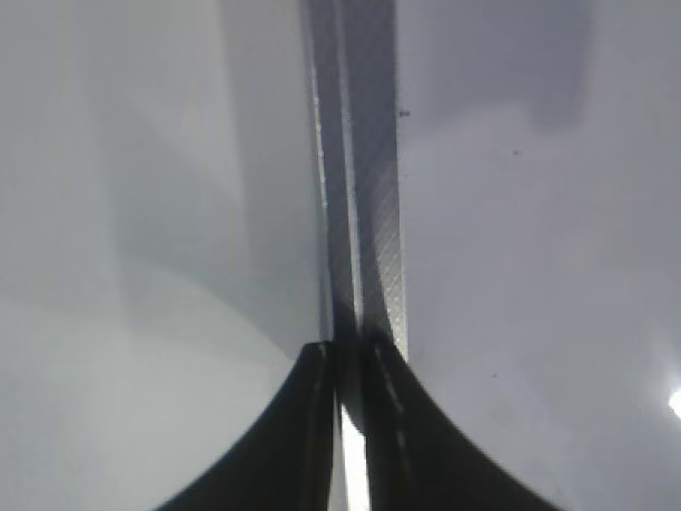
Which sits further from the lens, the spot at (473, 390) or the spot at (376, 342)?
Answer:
the spot at (473, 390)
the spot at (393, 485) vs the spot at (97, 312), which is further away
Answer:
the spot at (97, 312)
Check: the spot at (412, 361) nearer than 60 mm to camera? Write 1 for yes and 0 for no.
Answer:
0
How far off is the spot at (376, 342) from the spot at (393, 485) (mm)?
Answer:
about 43 mm
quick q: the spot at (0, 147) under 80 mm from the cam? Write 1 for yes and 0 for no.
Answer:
0
